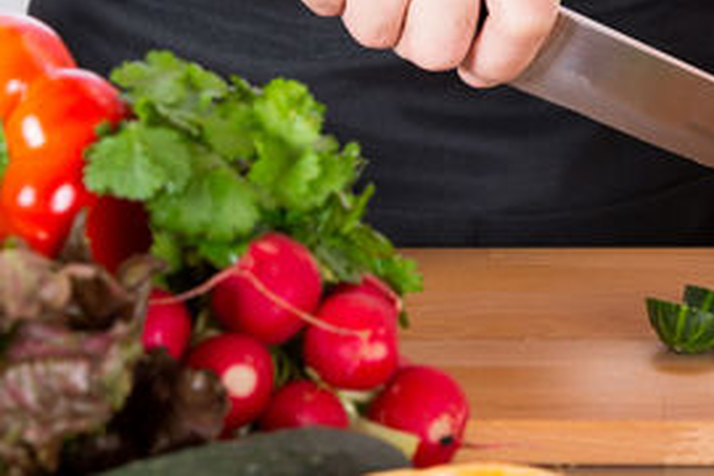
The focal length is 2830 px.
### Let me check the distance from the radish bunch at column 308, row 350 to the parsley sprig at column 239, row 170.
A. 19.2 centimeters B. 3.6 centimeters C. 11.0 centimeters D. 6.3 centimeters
D.

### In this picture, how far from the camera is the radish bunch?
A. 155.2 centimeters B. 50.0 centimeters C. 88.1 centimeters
C.

